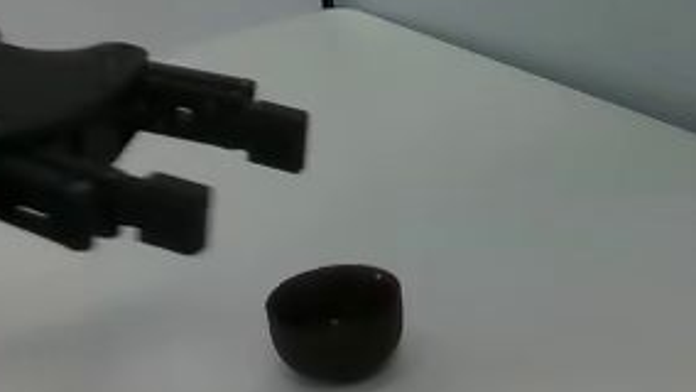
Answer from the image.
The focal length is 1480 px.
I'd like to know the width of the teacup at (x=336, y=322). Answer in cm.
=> Looks like 4.9 centimetres.
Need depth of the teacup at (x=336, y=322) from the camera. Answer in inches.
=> Approximately 21.6 inches.
